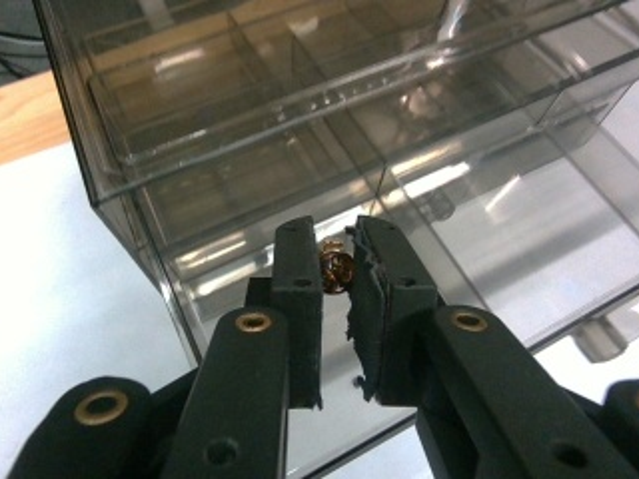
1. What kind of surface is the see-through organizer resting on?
A white surface
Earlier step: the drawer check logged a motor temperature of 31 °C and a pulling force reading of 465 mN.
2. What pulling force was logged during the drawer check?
465 mN
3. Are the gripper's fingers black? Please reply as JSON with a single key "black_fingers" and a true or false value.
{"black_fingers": true}
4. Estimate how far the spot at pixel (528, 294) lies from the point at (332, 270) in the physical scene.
15.4cm
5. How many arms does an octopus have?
Eight arms
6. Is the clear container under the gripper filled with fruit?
No, there is no fruit in it.
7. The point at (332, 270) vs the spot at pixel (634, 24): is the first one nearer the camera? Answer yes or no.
Yes
